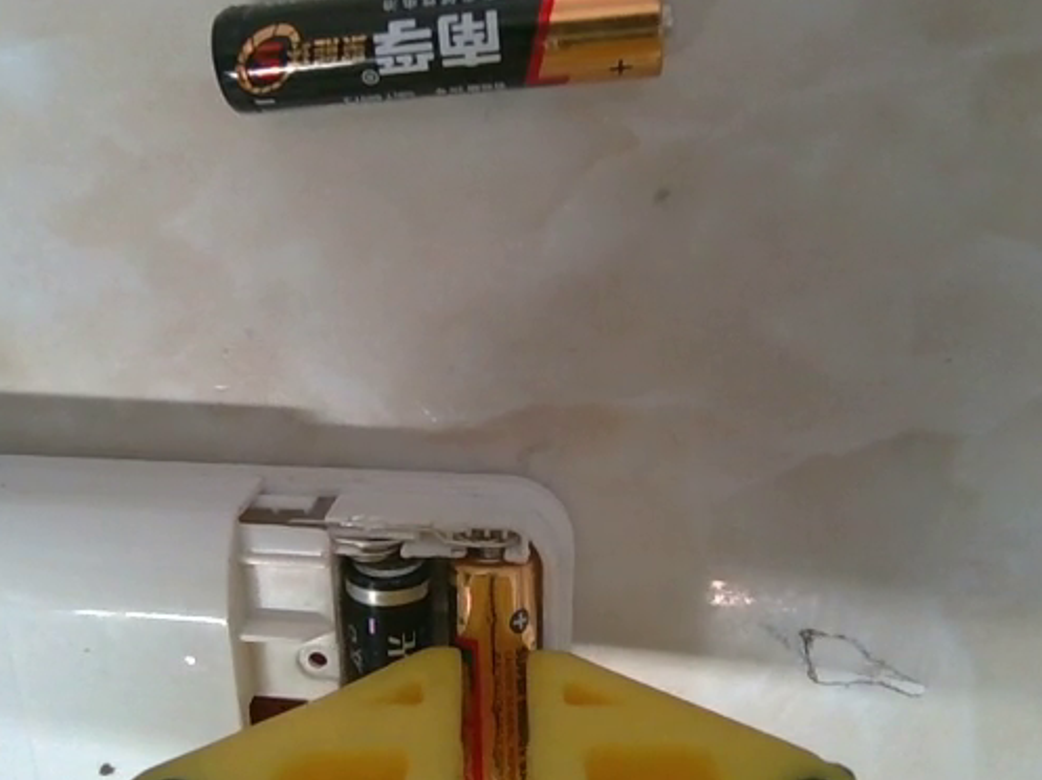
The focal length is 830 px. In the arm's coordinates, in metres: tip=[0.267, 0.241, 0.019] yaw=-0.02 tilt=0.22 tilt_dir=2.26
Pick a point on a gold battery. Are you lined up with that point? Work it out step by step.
Gold battery: at (495, 592)
Spot straight below the gripper: (507, 634)
Gap right in the picture ≈ 0.000 m
Gap up in the picture ≈ 0.013 m
Picture right, in the arm's axes = (cos(yaw), sin(yaw)) = (cos(-0.02), sin(-0.02)) = (1.000, -0.020)
Picture up, in the arm's axes = (-sin(yaw), cos(yaw)) = (0.020, 1.000)
Move = gap right × picture right + gap up × picture up = 0.000 × (1.000, -0.020) + 0.013 × (0.020, 1.000) = (0.000, 0.013) m
New position = tip + move = (0.267, 0.241) + (0.000, 0.013) = (0.267, 0.254) m
Distance to move = √(0.000² + 0.013²) = 0.013 m
Lined up (within 0.02 m)? 0.013 < 0.02, so yes
